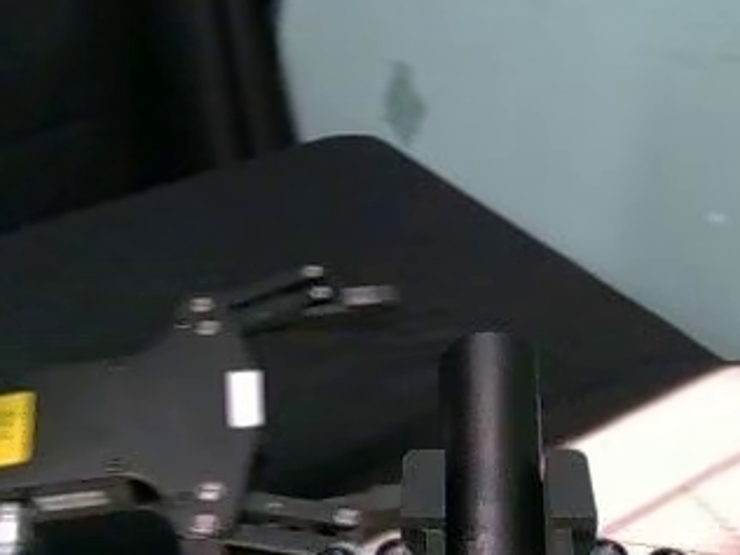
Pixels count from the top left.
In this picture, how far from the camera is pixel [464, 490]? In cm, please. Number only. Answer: 16.0
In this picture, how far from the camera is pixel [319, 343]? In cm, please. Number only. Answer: 54.6
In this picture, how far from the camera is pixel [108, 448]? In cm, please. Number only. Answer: 30.0
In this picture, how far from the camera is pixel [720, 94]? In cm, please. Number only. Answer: 43.3
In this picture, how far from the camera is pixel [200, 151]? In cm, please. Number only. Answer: 94.4
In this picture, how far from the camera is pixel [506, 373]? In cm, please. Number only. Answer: 16.8
